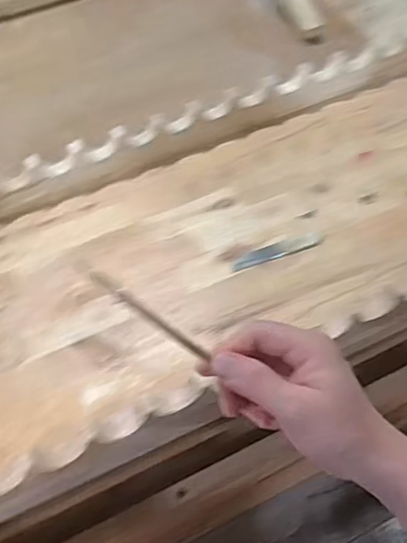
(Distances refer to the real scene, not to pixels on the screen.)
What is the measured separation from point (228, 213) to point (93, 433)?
0.989 ft

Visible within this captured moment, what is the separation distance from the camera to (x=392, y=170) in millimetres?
658

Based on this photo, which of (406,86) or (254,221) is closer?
(254,221)

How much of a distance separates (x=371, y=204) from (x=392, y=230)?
0.142ft

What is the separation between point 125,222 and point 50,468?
29.1 centimetres

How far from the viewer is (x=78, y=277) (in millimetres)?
604

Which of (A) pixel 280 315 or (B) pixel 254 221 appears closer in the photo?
(A) pixel 280 315

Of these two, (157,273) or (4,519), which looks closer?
(4,519)

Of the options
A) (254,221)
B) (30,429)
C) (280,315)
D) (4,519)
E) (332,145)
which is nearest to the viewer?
(4,519)

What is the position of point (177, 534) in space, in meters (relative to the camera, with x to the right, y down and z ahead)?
(-0.028, 0.288, 0.592)

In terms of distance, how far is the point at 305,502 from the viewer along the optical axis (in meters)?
0.626

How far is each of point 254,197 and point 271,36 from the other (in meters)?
0.346

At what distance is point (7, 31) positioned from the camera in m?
0.955

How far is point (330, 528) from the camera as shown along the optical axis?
612 millimetres

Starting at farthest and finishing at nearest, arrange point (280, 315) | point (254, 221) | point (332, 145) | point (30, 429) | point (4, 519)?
point (332, 145)
point (254, 221)
point (280, 315)
point (30, 429)
point (4, 519)

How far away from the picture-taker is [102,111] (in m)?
0.800

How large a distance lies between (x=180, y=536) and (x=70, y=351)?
240mm

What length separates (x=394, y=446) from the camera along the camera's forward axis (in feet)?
1.046

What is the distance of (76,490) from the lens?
488 mm

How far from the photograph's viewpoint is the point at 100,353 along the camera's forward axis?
1.779 ft

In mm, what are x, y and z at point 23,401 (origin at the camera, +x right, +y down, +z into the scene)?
(-165, 120, 515)

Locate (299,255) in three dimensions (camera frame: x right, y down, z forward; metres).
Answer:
(0.101, -0.015, 0.595)

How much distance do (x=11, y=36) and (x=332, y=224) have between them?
629mm
